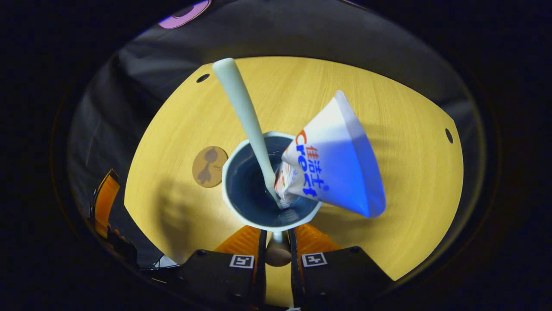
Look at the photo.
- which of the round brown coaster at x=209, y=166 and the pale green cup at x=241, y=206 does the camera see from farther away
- the round brown coaster
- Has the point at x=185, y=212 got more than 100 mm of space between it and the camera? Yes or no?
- yes
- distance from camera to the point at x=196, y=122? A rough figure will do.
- 293 mm
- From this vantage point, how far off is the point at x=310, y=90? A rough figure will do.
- 269 mm
